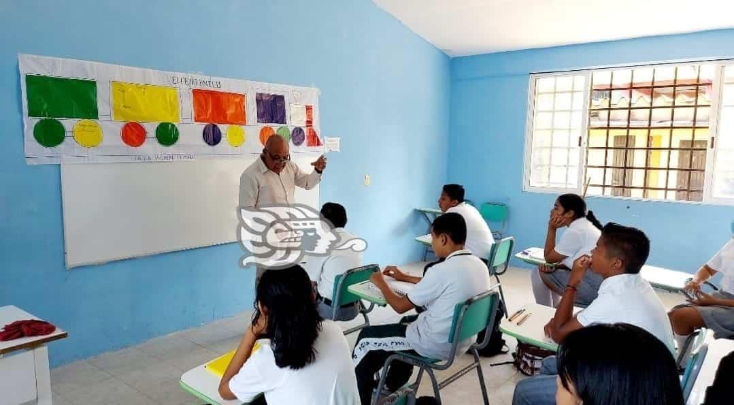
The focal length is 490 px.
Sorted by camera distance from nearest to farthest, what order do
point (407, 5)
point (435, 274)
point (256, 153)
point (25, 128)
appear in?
point (435, 274)
point (25, 128)
point (256, 153)
point (407, 5)

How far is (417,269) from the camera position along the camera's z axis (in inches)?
228

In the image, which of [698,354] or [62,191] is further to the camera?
[62,191]

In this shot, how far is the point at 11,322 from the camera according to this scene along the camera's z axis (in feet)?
6.48

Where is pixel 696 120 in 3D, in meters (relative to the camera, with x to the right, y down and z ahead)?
(3.80, -0.95, 5.60)

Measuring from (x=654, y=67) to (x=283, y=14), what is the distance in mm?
3866

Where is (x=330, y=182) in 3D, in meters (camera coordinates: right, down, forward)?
(-0.36, -0.20, 4.79)

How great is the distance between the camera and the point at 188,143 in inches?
141

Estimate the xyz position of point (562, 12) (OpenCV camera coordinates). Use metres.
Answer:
(1.86, -1.81, 4.62)

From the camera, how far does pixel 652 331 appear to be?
1.76 m

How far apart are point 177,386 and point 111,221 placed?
1175mm

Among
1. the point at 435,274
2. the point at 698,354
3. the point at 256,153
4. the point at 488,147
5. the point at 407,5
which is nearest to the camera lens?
the point at 698,354

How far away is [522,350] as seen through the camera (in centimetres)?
310

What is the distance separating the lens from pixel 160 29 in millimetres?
3363

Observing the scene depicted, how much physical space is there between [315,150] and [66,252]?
89.4 inches

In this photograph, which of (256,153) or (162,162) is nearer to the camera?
(162,162)

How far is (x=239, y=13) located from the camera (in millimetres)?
3842

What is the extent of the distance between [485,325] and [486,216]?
385cm

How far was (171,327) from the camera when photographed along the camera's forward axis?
3.65 metres

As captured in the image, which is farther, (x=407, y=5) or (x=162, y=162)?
(x=407, y=5)

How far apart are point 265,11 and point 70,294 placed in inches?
102

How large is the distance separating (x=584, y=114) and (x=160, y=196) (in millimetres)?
4640

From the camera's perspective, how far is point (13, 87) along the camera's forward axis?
9.04 feet
